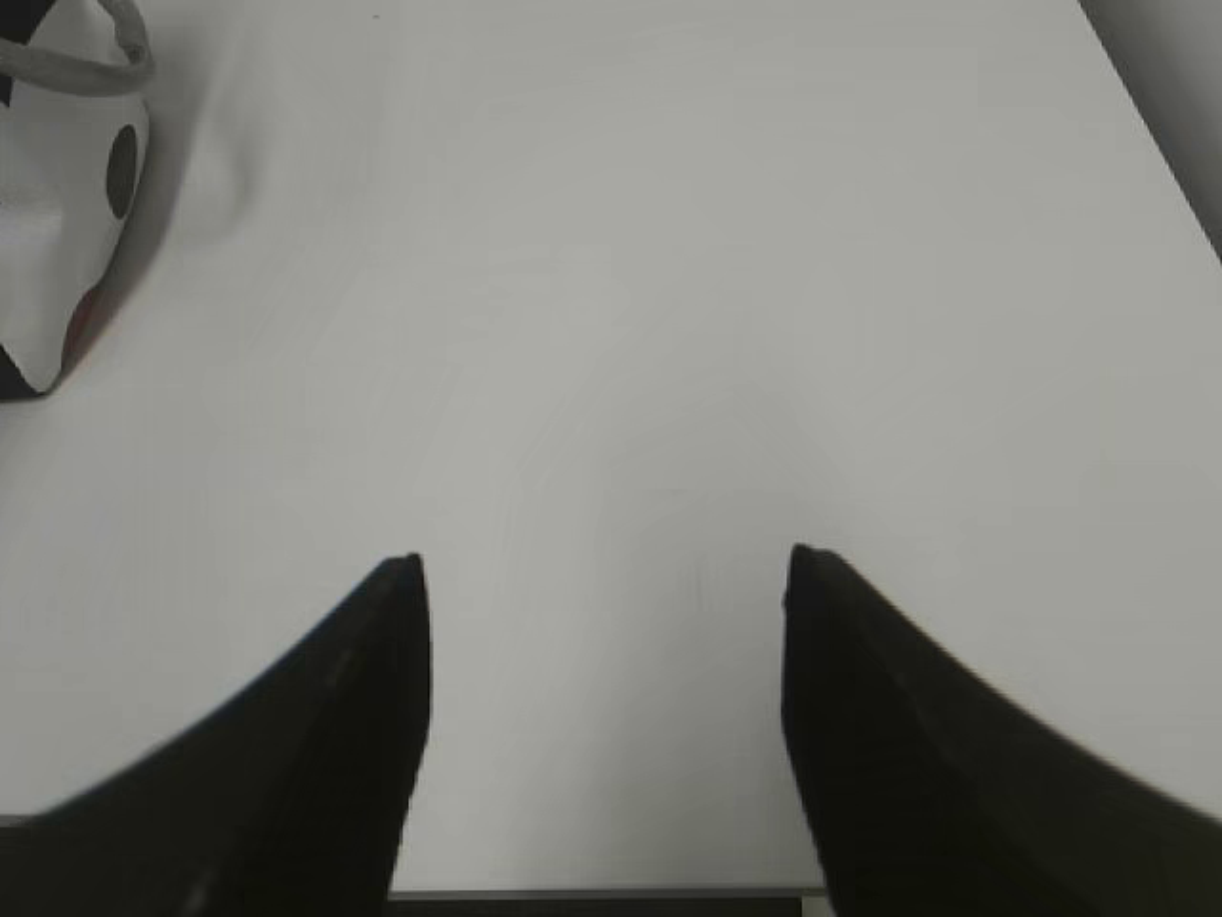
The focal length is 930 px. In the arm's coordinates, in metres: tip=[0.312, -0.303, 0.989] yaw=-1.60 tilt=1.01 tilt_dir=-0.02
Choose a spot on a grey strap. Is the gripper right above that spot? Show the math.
Grey strap: at (44, 67)
Where the gripper would land: (610, 881)
Error right in the image ≈ -0.218 m
Error up in the image ≈ 0.281 m
Image right, in the arm's axes = (cos(yaw), sin(yaw)) = (cos(-1.60), sin(-1.60)) = (-0.029, -1.000)
Image up, in the arm's axes = (-sin(yaw), cos(yaw)) = (1.000, -0.029)
Move = error right × image right + error up × image up = -0.218 × (-0.029, -1.000) + 0.281 × (1.000, -0.029) = (0.287, 0.210) m
Target = tip + move = (0.312, -0.303) + (0.287, 0.210) = (0.599, -0.093) m
Distance to move = √(0.287² + 0.210²) = 0.356 m
Lined up (within 0.02 m)? 0.356 ≥ 0.02, so no
